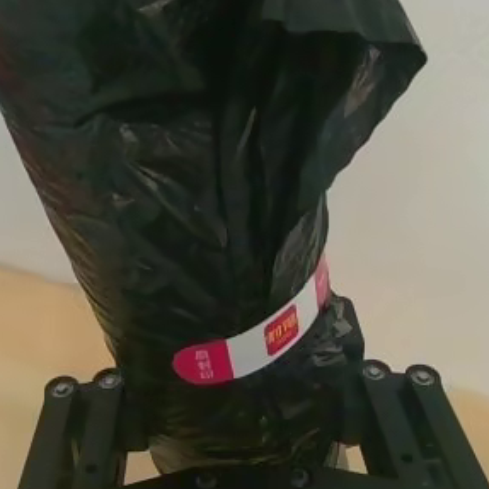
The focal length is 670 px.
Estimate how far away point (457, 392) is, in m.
0.300
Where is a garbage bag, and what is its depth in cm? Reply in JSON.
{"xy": [191, 38], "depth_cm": 8.8}
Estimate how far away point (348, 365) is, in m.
0.146
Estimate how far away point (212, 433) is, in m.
0.137
